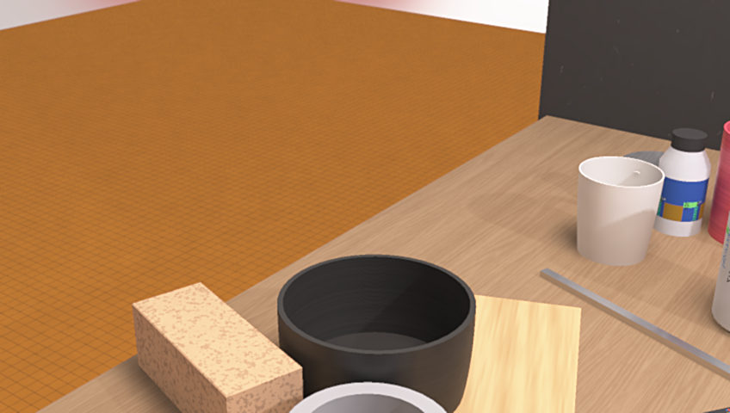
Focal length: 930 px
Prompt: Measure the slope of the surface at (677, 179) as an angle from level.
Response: ~89°.

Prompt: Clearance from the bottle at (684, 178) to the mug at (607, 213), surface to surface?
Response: ~0.7 cm.

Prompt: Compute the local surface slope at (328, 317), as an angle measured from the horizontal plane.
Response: ~85°.

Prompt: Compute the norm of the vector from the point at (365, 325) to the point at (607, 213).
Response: ~23.9 cm.

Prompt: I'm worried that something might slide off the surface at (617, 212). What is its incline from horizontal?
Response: ~86°.

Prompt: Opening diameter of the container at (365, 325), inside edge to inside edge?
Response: ~12.4 cm.

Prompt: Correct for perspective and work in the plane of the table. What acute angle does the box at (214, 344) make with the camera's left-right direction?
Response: ~53°.

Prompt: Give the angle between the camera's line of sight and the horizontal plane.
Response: ~24°.

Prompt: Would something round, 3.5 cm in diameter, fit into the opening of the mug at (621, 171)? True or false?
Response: True.

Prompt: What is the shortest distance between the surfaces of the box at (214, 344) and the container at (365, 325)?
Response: ~0.5 cm.

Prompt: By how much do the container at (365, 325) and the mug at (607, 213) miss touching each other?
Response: ~19.6 cm.

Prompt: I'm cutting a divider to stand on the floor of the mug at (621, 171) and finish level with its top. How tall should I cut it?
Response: ~7.4 cm.

